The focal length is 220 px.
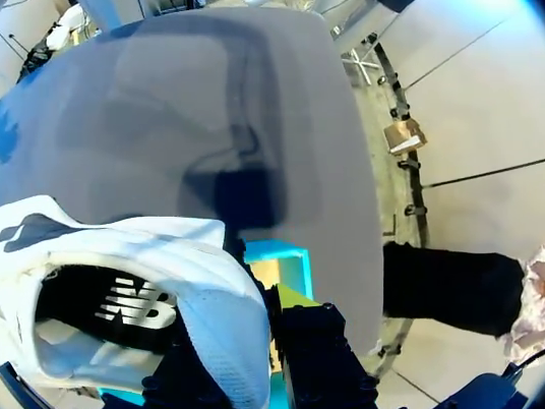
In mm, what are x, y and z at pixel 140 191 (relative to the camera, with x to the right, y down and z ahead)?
(-243, -23, 345)

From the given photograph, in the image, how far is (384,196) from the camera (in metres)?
1.342

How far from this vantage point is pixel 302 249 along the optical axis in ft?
0.814

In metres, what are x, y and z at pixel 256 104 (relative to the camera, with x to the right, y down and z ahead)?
(-0.030, -0.203, 0.403)

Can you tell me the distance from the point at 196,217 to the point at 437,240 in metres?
1.534

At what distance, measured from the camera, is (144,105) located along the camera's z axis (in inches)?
14.04

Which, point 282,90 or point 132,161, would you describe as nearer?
point 132,161

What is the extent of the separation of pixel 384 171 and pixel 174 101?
4.600 ft

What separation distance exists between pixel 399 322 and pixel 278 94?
1.752 metres

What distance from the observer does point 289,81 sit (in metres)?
0.424

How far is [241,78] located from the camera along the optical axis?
1.320 ft

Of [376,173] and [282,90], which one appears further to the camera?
[376,173]

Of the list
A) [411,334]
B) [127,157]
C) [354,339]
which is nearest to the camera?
[127,157]

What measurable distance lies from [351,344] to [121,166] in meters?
0.630

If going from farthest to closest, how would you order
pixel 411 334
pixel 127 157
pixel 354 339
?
pixel 411 334 → pixel 354 339 → pixel 127 157

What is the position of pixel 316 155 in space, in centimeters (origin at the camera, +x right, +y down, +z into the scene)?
(8.9, -9.9, 41.9)

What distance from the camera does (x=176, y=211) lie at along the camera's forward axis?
0.357 metres

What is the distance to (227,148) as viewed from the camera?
0.385 metres

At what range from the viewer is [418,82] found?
1167 mm

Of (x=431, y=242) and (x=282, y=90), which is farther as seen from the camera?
(x=431, y=242)

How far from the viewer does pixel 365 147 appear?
44.6cm

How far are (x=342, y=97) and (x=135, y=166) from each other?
0.476m

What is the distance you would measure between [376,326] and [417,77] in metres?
1.692
